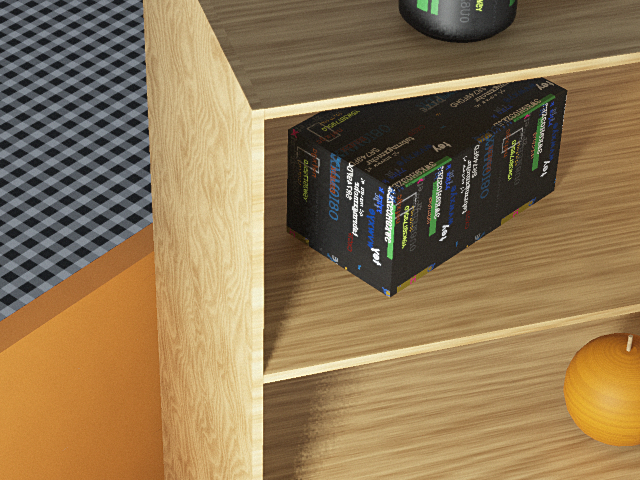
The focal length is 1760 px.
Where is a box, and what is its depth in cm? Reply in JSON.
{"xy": [420, 175], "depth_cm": 84.1}
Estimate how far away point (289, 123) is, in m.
0.990
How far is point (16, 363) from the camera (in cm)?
99.2
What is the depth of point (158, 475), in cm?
116.3
